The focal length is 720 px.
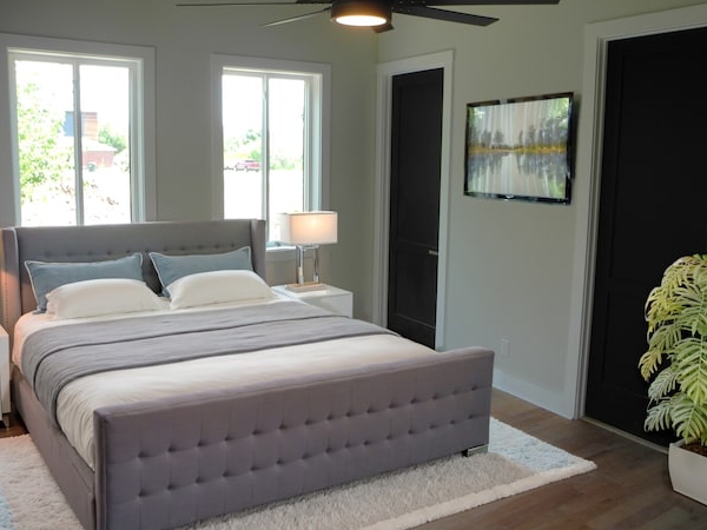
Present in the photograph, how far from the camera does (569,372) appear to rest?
431 centimetres

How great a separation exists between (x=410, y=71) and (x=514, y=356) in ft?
7.55

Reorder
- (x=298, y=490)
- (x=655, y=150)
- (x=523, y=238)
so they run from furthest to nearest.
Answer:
1. (x=523, y=238)
2. (x=655, y=150)
3. (x=298, y=490)

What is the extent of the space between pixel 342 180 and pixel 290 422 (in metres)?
3.06

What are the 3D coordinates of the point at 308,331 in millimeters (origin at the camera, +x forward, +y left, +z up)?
(3899, 246, -362)

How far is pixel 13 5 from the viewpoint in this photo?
4.34m

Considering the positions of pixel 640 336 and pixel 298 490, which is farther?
pixel 640 336

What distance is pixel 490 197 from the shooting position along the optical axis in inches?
188

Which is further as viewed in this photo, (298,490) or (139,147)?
(139,147)

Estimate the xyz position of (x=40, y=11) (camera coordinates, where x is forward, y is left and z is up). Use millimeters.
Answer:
(4425, 1917, 1556)

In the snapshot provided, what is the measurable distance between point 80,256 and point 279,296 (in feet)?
4.34

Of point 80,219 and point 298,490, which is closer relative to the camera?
point 298,490

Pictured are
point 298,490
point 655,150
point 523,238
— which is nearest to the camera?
point 298,490

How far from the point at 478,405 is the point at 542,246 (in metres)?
1.30

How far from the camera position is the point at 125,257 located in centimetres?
475

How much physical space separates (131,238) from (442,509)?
281cm

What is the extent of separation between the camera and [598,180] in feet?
13.4

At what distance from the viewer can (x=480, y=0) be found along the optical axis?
2559mm

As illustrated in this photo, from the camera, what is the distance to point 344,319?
13.9ft

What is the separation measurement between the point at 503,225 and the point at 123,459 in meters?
2.94

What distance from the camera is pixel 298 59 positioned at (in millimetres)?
5414

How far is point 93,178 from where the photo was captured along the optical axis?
4.86 meters

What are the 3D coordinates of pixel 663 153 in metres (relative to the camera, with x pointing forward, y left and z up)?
(3.76, -1.63, 0.59)
